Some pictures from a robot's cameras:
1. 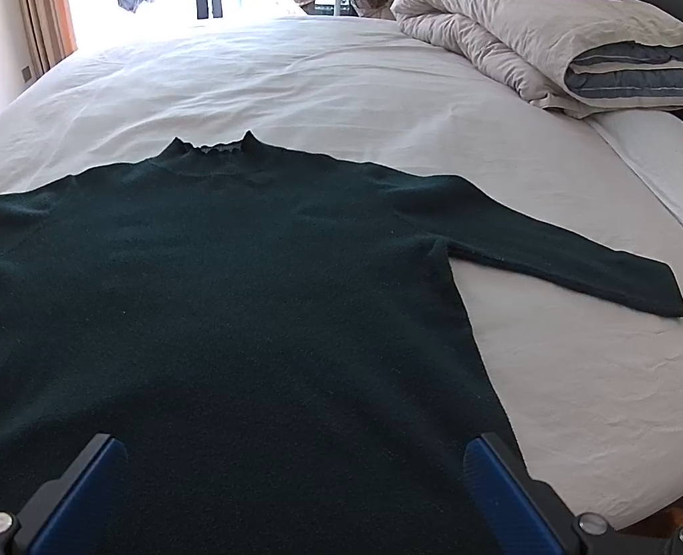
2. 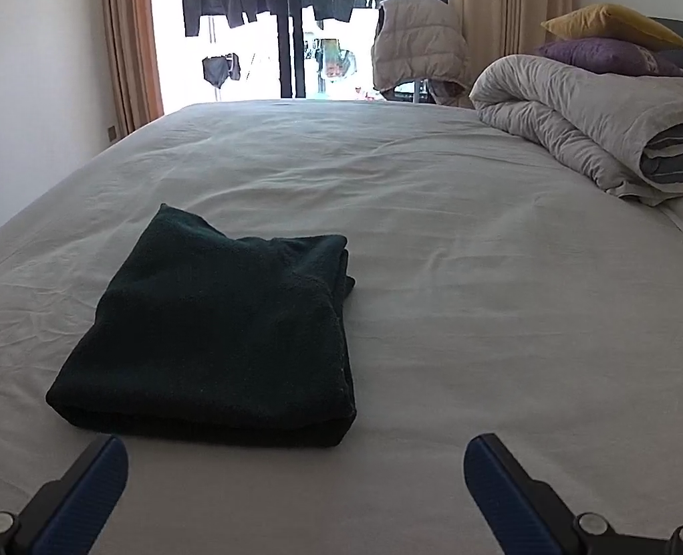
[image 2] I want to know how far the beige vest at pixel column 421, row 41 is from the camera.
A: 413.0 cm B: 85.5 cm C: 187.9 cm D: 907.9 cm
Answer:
C: 187.9 cm
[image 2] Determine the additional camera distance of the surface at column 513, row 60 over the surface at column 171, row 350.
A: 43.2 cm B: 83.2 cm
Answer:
B: 83.2 cm
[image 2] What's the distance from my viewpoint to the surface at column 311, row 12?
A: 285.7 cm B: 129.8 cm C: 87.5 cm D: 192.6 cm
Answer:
A: 285.7 cm
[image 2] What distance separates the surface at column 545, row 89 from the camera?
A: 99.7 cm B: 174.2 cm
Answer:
A: 99.7 cm
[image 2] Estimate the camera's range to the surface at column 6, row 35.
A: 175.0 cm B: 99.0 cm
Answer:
B: 99.0 cm
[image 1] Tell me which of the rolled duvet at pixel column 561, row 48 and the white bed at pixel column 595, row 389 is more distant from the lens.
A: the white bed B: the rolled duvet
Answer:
B: the rolled duvet
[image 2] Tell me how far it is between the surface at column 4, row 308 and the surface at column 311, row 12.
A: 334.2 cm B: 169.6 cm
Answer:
A: 334.2 cm
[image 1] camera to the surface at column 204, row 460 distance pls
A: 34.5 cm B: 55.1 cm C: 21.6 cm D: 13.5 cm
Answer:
C: 21.6 cm
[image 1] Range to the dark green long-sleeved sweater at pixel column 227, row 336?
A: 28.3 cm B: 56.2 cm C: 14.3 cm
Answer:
A: 28.3 cm
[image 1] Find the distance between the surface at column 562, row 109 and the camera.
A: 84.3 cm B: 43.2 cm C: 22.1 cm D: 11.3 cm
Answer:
A: 84.3 cm
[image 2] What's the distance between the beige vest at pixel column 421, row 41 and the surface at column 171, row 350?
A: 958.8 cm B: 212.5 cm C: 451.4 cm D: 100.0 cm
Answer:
B: 212.5 cm
